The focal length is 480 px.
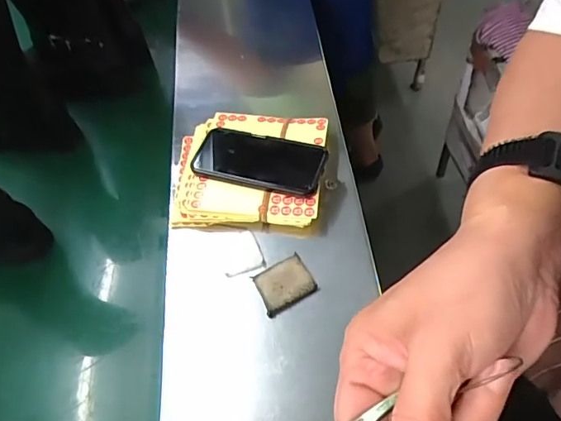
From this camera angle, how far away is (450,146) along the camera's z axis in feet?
4.802

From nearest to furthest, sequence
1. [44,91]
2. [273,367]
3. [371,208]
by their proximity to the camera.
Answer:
[273,367]
[44,91]
[371,208]

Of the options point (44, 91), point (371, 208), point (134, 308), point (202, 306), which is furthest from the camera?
point (371, 208)

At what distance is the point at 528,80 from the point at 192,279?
15.93 inches

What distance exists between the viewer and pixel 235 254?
0.569 meters

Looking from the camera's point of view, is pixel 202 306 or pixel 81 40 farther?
pixel 81 40

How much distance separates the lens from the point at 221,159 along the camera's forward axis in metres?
0.600

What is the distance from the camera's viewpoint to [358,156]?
149.8cm

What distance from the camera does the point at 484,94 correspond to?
1.324m

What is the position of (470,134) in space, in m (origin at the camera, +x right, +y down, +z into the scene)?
(0.534, -0.214, 1.336)

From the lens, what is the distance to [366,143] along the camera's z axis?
1475 mm

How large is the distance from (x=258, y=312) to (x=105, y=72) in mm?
430

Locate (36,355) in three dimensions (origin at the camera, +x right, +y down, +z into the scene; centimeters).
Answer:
(-30.4, 18.1, 60.2)

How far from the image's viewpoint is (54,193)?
76.5 cm

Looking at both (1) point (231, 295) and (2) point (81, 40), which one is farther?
(2) point (81, 40)

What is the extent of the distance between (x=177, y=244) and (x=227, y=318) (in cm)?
12.4

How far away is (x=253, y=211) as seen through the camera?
578 mm

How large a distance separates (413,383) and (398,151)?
1785mm

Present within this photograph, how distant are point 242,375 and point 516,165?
0.349 m

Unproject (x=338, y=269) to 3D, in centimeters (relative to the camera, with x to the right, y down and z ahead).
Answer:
(6.7, 6.8, 55.2)

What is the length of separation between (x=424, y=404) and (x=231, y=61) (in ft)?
3.492

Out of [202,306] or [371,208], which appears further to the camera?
[371,208]

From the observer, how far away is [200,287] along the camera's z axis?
55.3 centimetres
